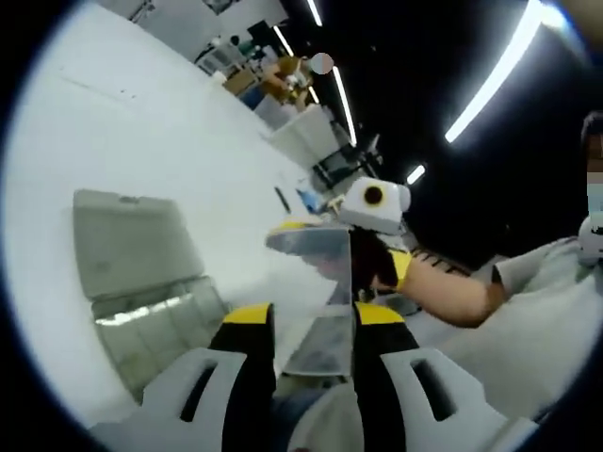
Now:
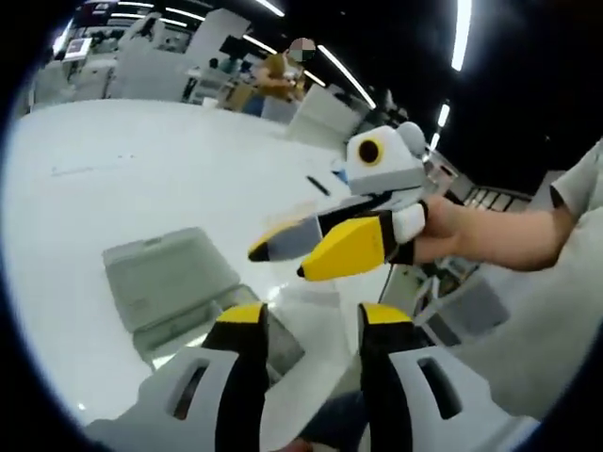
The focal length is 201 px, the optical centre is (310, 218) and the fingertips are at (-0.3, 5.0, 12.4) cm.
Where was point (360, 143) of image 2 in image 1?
[368, 186]
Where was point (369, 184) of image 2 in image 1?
[363, 220]
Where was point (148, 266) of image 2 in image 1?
[116, 226]
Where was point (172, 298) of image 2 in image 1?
[134, 270]
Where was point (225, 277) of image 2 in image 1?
[190, 264]
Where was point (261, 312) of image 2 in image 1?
[268, 314]
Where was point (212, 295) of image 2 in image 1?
[175, 279]
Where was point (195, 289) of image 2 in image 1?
[159, 268]
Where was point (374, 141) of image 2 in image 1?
[381, 190]
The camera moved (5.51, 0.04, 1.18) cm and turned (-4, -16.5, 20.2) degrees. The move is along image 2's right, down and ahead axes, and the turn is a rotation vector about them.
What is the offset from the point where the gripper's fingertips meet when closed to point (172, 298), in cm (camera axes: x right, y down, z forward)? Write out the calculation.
In image 1: (134, 270)
Lens distortion: large, but it has little effect on this depth
With the camera's turn undone = (134, 270) rotated by (4, 16.5, -20.2) degrees = (239, 287)
Parallax in x = 239 − 172 = 67 px
Pixels from centre = 239 − 310 = -71 px
Depth = (focal length × move right − pixels from centre × move ahead) / parallax = (201 × 5.51 − (-71) × 1.18) / 67 = (1107.51 − (-83.78)) / 67 = 1191.29 / 67 = 17.8 cm
Right of the camera ≈ -15.8 cm
Down from the camera ≈ 9.3 cm
From the fingertips = (right, down, depth) − fingertips = (-15.8, 9.3, 17.8) − (-0.3, 5.0, 12.4) = (-15.5, 4.3, 5.4) cm
Between the fingers? no
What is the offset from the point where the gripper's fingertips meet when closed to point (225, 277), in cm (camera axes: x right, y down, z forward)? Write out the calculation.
In image 1: (190, 264)
Lens distortion: too large to triangulate
Estimated depth ≈ 24.4 cm
Right of the camera ≈ -11.3 cm
Down from the camera ≈ 7.8 cm
From the fingertips = (right, down, depth) − fingertips = (-11.3, 7.8, 24.4) − (-0.3, 5.0, 12.4) = (-11.0, 2.8, 12.0) cm
Between the fingers? no
